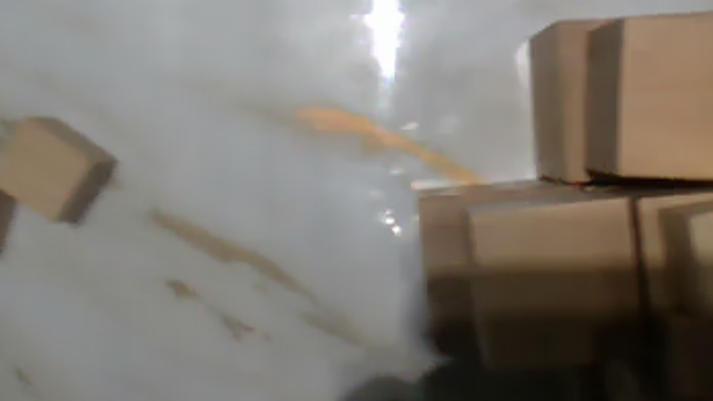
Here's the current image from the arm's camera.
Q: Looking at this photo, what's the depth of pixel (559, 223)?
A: Around 277 mm.
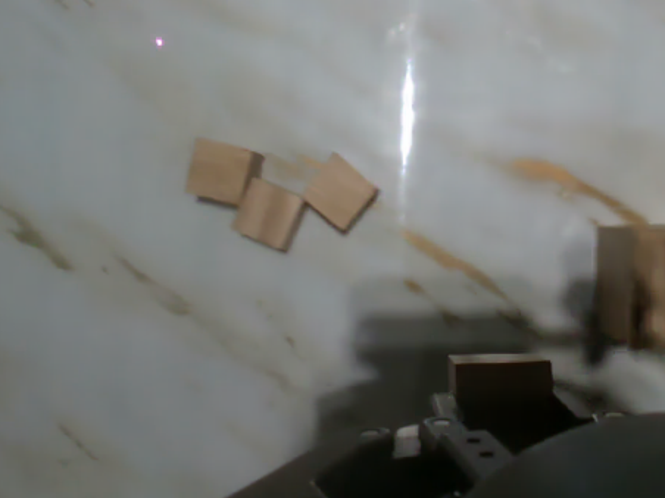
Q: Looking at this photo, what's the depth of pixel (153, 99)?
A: Around 382 mm.
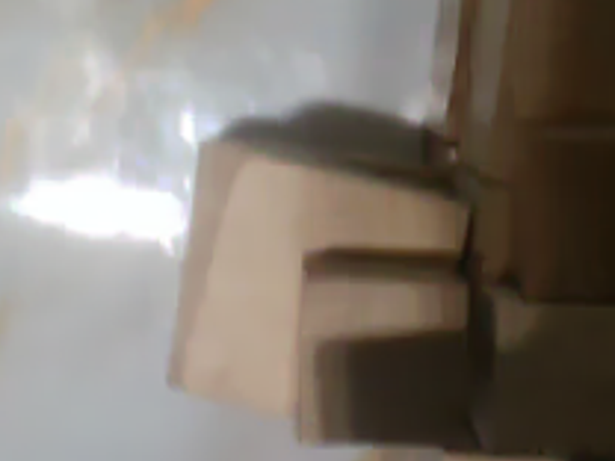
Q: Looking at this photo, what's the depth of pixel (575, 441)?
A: Around 244 mm.
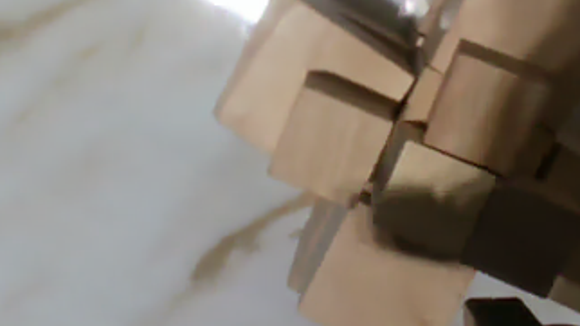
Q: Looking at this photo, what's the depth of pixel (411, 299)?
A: Around 283 mm.
